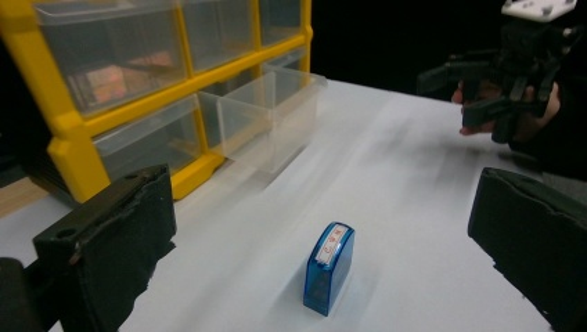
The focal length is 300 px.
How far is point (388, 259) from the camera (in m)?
0.276
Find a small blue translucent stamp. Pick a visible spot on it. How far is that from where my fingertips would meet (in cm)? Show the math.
Where the fingertips would meet: at (319, 186), depth: about 11.4 cm
Small blue translucent stamp: at (331, 257), depth: about 20.8 cm
Forward = object depth - fingertip depth = 20.8 - 11.4 = 9.4 cm
Right of the fingertips: about 1.7 cm
Down from the fingertips: about 5.6 cm
Total distance = sqrt(forward^2 + right^2 + down^2) = sqrt(9.4^2 + 1.7^2 + 5.6^2) = 11.1 cm
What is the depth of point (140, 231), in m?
0.074
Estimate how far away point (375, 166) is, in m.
0.394
